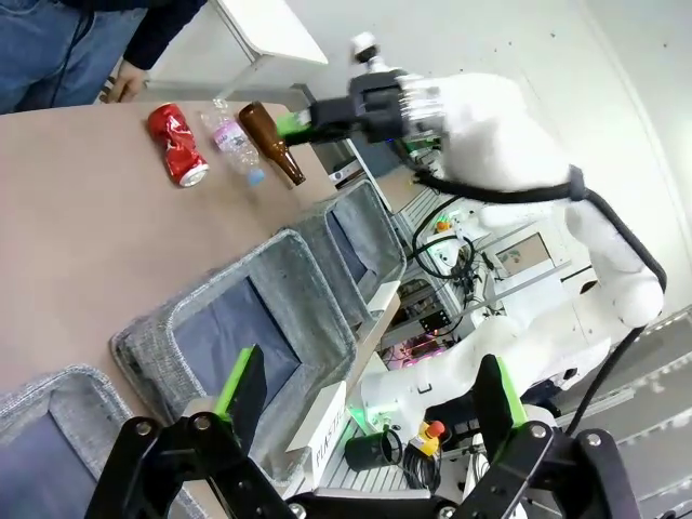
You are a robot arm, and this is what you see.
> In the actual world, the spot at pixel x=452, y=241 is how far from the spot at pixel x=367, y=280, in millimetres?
1295 millimetres.
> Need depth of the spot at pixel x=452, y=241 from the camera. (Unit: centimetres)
204.8 centimetres.
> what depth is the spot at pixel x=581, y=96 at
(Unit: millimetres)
3069 millimetres.
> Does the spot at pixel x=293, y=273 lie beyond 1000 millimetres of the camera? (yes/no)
No.
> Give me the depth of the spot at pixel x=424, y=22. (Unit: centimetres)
331.7 centimetres.
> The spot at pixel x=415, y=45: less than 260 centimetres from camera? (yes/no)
No.
